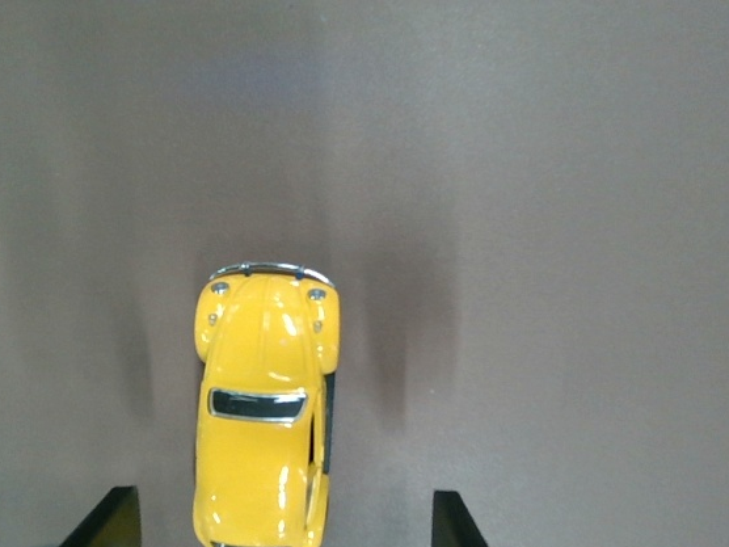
Q: Where do I need to move, side to side and up and down, to be pointing at the car at <262, 440>?
A: Left by 0.008m / up by 0.024m.
